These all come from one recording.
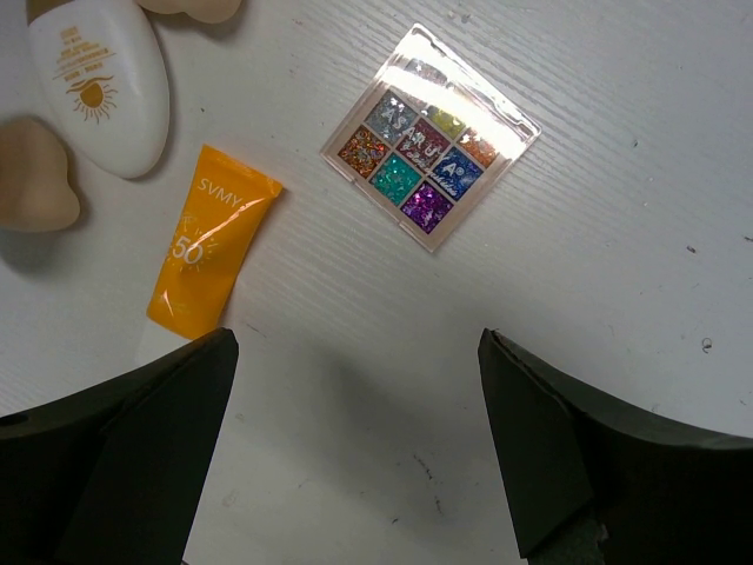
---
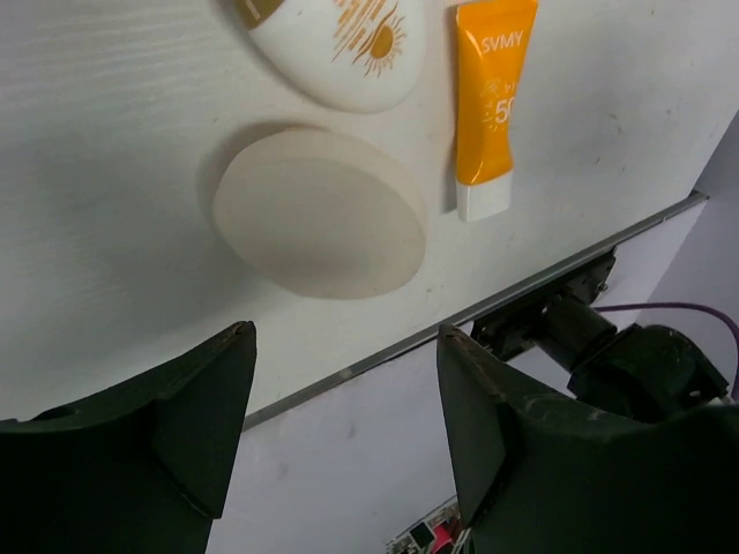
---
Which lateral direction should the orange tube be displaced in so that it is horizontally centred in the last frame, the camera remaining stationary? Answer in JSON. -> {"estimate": "left"}
